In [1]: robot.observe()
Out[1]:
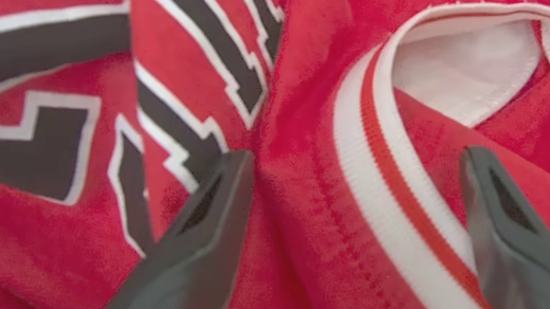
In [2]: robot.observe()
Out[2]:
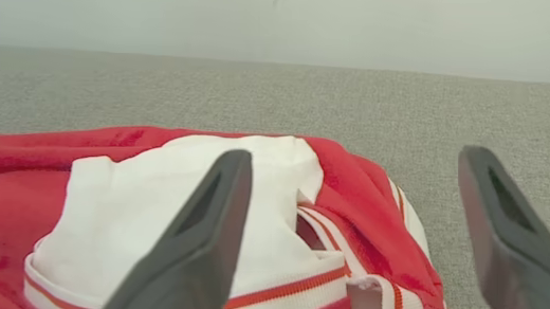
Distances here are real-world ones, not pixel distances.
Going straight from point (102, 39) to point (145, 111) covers 0.359 m.
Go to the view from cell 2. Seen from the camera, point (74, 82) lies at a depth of 0.458 m.
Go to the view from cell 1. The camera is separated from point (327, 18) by 0.142 m.
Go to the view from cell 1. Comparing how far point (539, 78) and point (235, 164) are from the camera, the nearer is point (235, 164).
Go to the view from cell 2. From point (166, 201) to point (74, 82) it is 0.248 m.
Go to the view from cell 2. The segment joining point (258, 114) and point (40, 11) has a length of 0.456 m.
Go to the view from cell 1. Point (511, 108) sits 0.147 m from the camera.
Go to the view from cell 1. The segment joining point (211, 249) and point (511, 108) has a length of 0.104 m.
